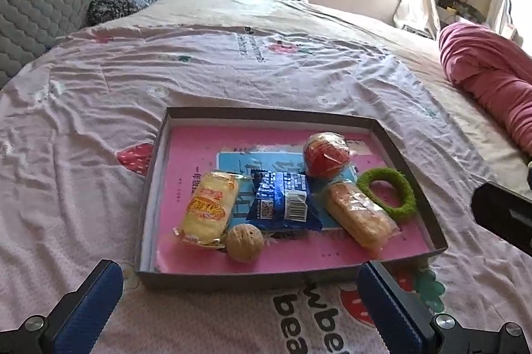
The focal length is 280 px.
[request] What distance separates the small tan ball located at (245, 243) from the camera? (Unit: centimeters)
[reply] The small tan ball located at (245, 243) sits about 24 cm away.
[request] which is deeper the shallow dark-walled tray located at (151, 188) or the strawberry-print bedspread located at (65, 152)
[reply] Farther: the strawberry-print bedspread
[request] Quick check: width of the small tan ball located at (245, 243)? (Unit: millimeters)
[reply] My estimate is 34 mm.
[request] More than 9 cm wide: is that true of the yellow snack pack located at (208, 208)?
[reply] No
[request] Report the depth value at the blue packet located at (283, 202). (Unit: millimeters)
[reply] Close to 268 mm.
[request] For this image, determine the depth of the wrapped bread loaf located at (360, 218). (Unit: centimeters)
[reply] 26 cm, roughly.
